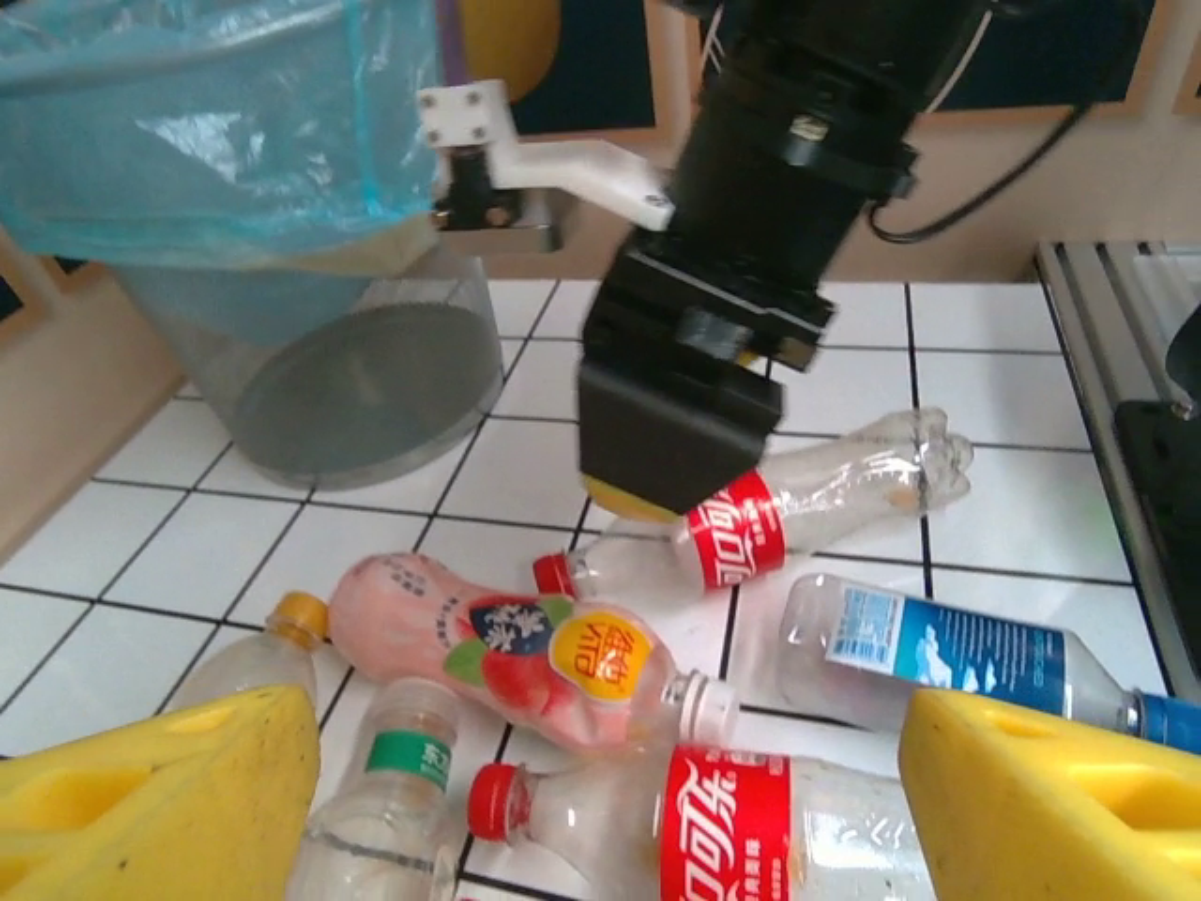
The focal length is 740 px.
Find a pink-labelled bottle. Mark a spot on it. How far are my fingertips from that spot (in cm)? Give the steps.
Where the fingertips would meet: pixel (608, 725), depth: about 9.4 cm
Pink-labelled bottle: pixel (582, 674), depth: about 31.6 cm
Forward = object depth - fingertip depth = 31.6 - 9.4 = 22.2 cm
Right of the fingertips: about -0.7 cm
Down from the fingertips: about 6.0 cm
Straight-line distance = sqrt(forward^2 + right^2 + down^2) = sqrt(22.2^2 + (-0.7)^2 + 6.0^2) = 23.0 cm
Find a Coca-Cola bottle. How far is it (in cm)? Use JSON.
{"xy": [695, 821], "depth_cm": 26.7}
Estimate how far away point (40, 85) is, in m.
0.32
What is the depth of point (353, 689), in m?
0.40
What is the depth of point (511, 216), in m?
0.22
